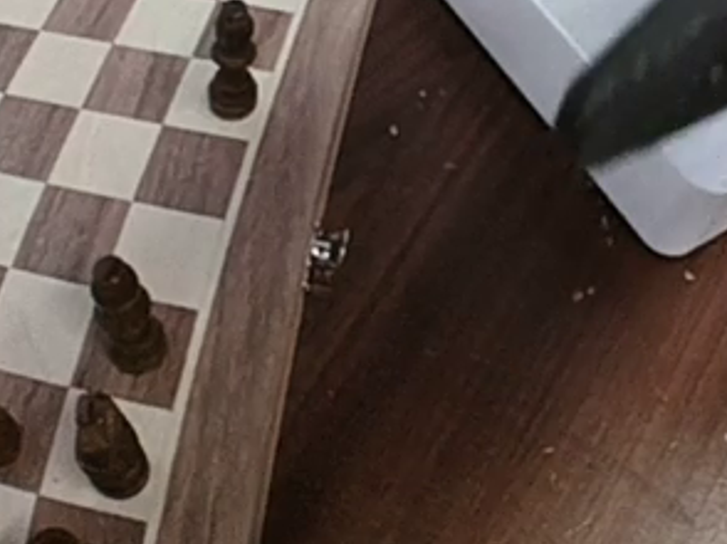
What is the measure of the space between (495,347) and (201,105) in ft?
0.406

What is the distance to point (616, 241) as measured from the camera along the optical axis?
0.285 m

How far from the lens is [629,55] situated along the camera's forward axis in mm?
83

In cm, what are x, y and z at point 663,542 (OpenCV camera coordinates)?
(8.7, 8.3, 23.1)

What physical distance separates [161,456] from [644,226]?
176 mm

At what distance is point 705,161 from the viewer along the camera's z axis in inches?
11.70

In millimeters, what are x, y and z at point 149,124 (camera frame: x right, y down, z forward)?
(-71, -46, 264)

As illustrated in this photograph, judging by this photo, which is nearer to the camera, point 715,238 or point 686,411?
point 686,411

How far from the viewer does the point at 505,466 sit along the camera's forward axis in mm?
242

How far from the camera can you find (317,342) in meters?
0.258

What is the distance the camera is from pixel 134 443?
0.197m

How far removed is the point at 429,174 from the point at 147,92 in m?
0.102

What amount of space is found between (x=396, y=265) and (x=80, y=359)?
107 mm

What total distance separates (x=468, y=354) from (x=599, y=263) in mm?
60

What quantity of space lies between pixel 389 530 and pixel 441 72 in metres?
0.177

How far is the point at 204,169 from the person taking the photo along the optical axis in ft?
0.845

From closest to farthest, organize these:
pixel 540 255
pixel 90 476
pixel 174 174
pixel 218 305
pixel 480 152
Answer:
pixel 90 476 < pixel 218 305 < pixel 174 174 < pixel 540 255 < pixel 480 152

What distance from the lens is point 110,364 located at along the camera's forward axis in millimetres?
223

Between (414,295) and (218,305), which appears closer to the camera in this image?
(218,305)

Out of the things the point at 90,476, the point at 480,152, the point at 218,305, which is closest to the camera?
the point at 90,476

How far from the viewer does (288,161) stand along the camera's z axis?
0.858 ft

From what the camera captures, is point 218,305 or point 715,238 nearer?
point 218,305

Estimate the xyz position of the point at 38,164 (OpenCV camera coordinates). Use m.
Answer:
(-0.105, -0.031, 0.252)
